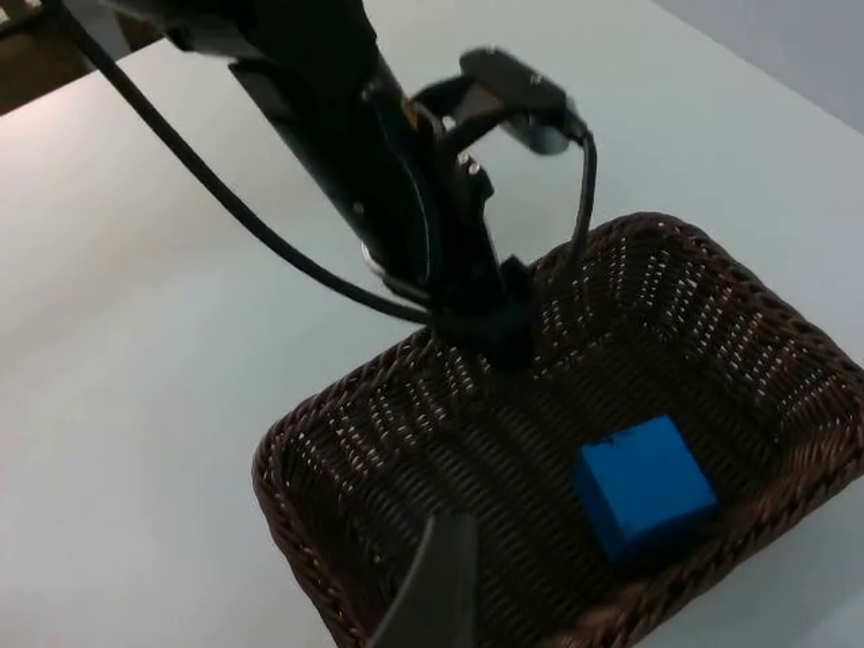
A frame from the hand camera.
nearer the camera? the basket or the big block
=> The big block.
